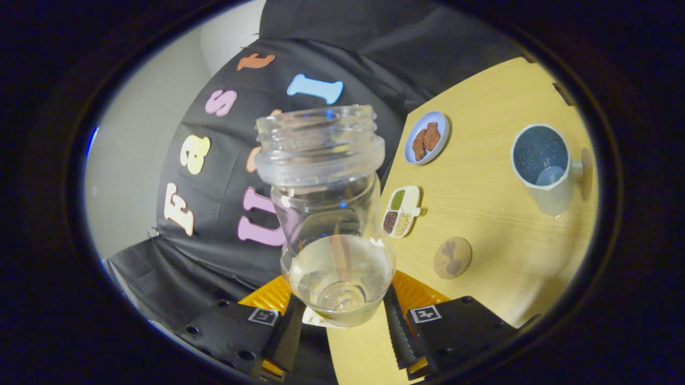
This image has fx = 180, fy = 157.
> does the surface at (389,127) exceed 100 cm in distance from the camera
Nope
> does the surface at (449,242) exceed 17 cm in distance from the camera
Yep
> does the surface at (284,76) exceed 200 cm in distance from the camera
Nope
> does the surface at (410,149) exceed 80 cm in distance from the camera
Nope
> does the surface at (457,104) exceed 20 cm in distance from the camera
Yep
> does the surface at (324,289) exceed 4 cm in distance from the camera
Yep
